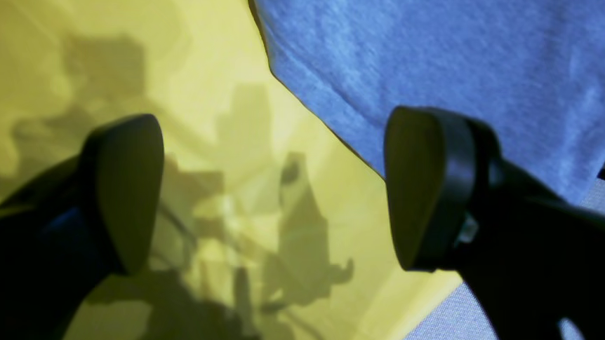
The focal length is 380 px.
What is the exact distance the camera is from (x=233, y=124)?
0.786ft

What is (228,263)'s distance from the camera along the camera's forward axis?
0.255 m

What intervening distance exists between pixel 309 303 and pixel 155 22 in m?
0.210

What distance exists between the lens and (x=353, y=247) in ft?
0.883

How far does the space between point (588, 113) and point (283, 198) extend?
0.739 feet

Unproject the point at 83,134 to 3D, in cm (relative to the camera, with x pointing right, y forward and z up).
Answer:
(-13.4, 22.6, 2.1)

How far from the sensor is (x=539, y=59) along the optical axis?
0.267 metres

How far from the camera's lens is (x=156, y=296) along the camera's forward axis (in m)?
0.251

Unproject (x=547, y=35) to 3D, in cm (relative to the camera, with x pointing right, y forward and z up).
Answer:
(16.6, 26.5, 9.2)

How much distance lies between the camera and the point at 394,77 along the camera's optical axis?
9.60 inches

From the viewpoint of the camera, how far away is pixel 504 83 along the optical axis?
0.871 ft

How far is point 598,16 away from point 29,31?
14.61 inches

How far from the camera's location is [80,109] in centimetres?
22.2

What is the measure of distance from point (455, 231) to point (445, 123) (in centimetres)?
2.2

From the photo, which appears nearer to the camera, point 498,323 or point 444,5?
point 498,323

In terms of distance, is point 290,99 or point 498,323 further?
point 290,99

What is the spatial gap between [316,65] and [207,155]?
0.290ft

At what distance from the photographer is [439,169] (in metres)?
0.073

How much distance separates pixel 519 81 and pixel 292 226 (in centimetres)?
18.3

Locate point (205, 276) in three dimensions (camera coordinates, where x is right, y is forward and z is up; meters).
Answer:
(-0.065, 0.254, -0.071)
